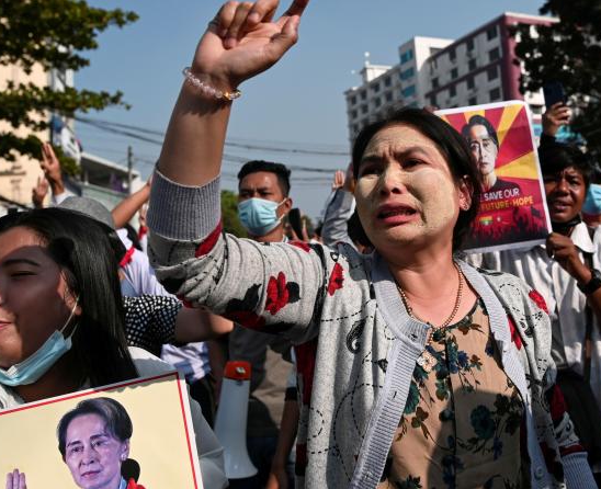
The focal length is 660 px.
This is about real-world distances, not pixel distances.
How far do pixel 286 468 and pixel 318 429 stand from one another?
141 cm

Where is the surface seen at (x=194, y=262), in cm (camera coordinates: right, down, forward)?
(-21, 4, 132)

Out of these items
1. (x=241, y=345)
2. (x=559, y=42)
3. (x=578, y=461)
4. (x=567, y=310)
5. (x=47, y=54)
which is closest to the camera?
(x=578, y=461)

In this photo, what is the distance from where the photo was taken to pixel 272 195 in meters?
4.07

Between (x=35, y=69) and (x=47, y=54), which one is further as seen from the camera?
(x=35, y=69)

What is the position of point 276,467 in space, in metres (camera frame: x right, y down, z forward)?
(-0.10, 0.92, 2.73)

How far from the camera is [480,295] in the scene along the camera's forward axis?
180 centimetres

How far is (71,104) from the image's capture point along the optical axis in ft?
43.3

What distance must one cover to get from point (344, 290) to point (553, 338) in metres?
1.48

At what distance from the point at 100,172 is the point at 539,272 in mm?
46449

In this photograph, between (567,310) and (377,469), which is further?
(567,310)

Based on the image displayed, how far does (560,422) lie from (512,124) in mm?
1257

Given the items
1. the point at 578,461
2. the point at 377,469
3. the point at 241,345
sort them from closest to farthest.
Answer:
the point at 377,469
the point at 578,461
the point at 241,345

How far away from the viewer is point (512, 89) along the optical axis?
69.2 meters

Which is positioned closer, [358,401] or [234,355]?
[358,401]

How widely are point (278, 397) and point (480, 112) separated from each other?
1753 mm

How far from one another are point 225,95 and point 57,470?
0.87 m

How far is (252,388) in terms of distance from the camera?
3405mm

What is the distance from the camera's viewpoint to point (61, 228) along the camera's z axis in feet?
6.08

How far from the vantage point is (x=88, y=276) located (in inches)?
72.5

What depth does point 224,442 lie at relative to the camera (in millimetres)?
3234

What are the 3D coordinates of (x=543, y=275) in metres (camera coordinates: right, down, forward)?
(1.04, 0.13, 2.80)

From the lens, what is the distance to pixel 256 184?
13.4ft
